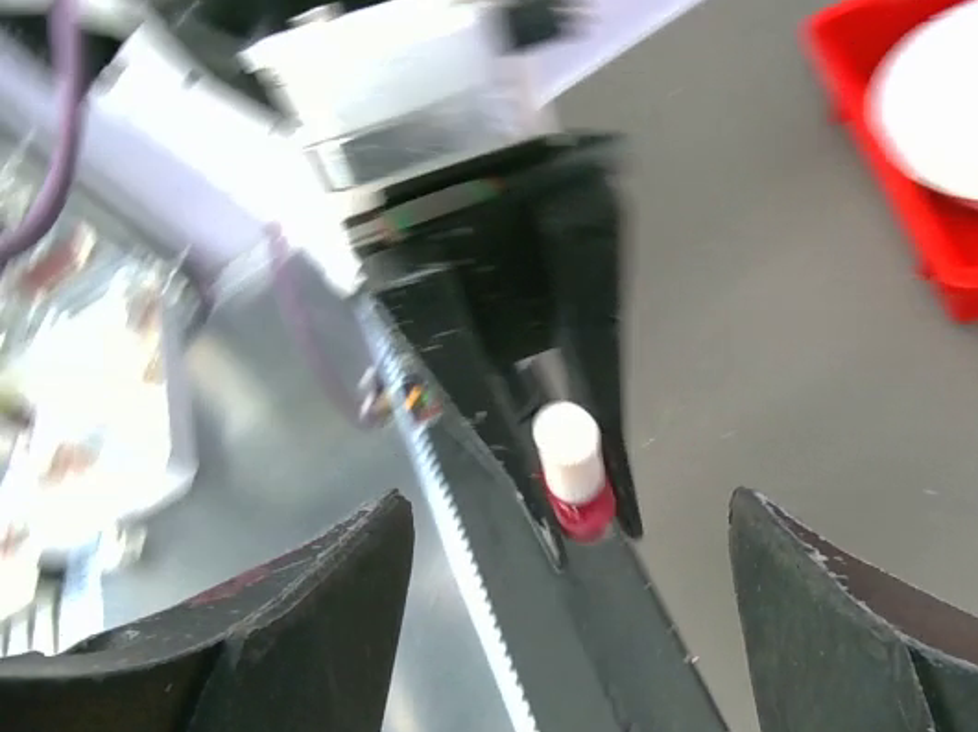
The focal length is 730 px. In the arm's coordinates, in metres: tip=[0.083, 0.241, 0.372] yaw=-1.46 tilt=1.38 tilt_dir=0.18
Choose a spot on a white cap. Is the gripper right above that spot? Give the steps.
White cap: at (567, 439)
Where the gripper would land: (764, 694)
Offset right in the image ~ -0.008 m
Offset up in the image ~ 0.023 m
Image right, in the arm's axes = (cos(yaw), sin(yaw)) = (cos(-1.46), sin(-1.46)) = (0.111, -0.994)
Image up, in the arm's axes = (-sin(yaw), cos(yaw)) = (0.994, 0.111)
Move = offset right * image right + offset up * image up = -0.008 * (0.111, -0.994) + 0.023 * (0.994, 0.111) = (0.022, 0.011) m
Target = tip + move = (0.083, 0.241) + (0.022, 0.011) = (0.105, 0.252) m
Length of the move = sqrt(0.022**2 + 0.011**2) = 0.025 m
Lined up (within 0.02 m)? 0.025 >= 0.02, so no
